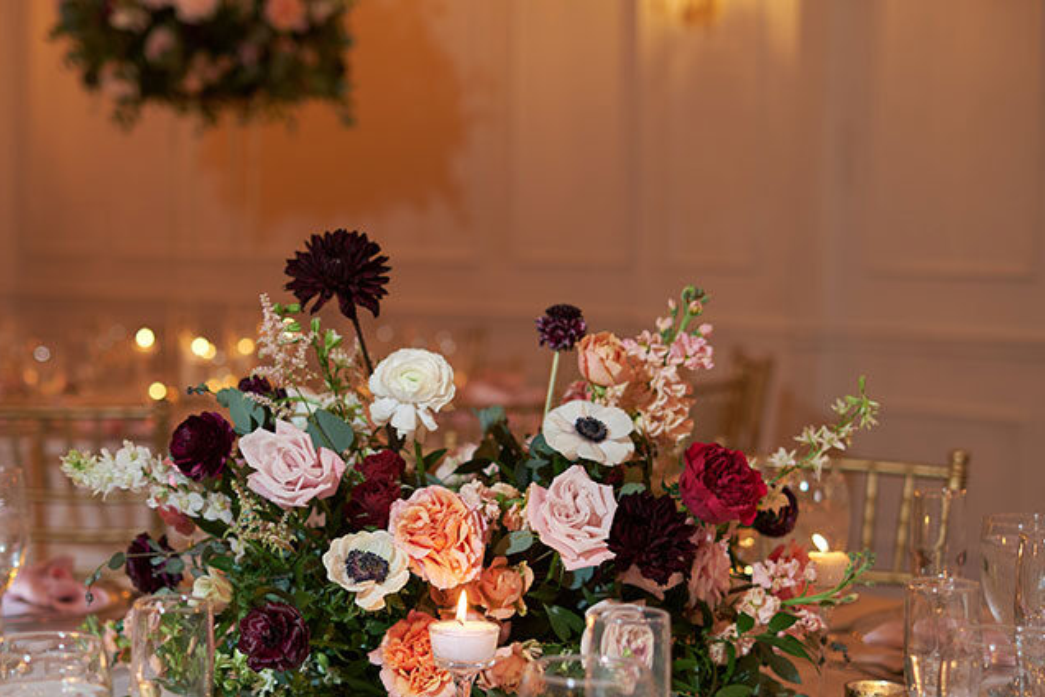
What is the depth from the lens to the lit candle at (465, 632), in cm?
237.3
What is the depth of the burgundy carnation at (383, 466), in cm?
253.4
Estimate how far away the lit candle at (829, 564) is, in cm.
273.8
